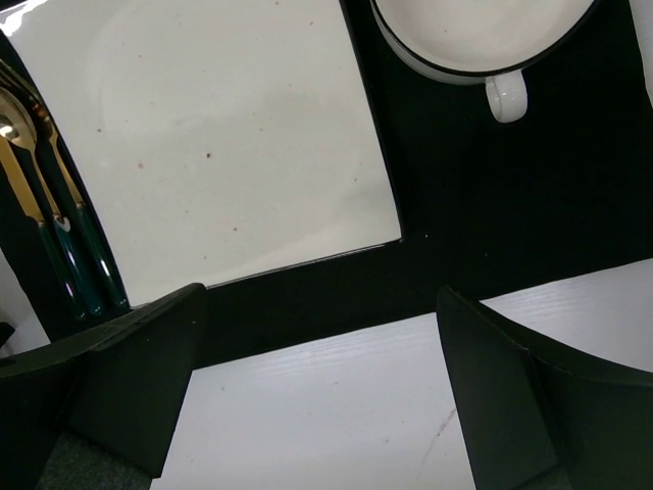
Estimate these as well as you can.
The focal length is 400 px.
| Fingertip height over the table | 0.13 metres. |
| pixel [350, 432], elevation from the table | 0.00 metres. |
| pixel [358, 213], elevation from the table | 0.02 metres. |
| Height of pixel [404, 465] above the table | 0.00 metres. |
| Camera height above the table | 0.26 metres. |
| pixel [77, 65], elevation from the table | 0.02 metres. |
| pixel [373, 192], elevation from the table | 0.02 metres. |
